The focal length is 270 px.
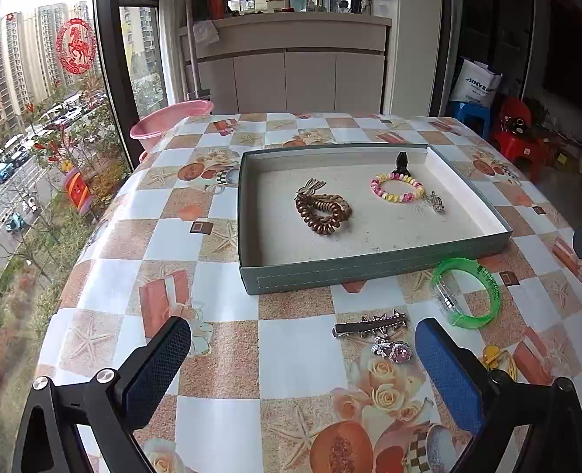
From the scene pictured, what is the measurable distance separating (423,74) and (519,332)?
1.520 metres

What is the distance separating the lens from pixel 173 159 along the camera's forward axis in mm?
411

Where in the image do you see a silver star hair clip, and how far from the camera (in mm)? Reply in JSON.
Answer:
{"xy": [371, 323], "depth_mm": 196}

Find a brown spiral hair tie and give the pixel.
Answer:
[323,211]

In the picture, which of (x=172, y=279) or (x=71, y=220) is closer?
(x=172, y=279)

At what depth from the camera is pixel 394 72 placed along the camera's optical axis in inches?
47.55

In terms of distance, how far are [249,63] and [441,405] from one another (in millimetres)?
1603

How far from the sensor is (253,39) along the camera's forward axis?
1.165 m

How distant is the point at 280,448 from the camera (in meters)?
0.136

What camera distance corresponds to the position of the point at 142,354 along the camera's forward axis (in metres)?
0.076

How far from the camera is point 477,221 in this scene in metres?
0.282

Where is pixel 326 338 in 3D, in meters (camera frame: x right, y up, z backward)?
(0.027, -0.079, -0.197)

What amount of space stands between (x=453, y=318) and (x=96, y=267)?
35.8 cm

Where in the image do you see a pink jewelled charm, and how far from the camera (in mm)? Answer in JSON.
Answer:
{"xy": [393, 349], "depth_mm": 179}

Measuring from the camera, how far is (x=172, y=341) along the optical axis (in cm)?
9.1

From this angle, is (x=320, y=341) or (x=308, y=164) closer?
(x=320, y=341)

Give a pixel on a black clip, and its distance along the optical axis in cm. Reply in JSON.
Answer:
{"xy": [402, 163], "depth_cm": 34.5}

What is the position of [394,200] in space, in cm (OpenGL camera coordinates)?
(12.5, 4.5, -30.8)

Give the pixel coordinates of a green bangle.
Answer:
(465, 292)

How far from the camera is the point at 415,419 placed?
0.463 ft

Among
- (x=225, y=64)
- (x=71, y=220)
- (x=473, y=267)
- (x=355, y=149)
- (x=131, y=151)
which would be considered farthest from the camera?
(x=225, y=64)

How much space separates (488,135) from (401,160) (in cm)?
179.7

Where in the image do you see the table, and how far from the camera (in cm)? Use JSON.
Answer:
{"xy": [220, 414], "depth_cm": 15.4}
